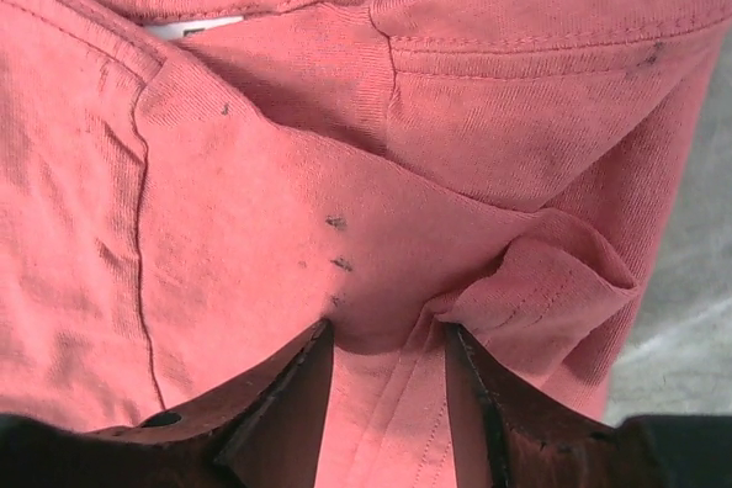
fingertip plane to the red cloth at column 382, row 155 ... 2 centimeters.
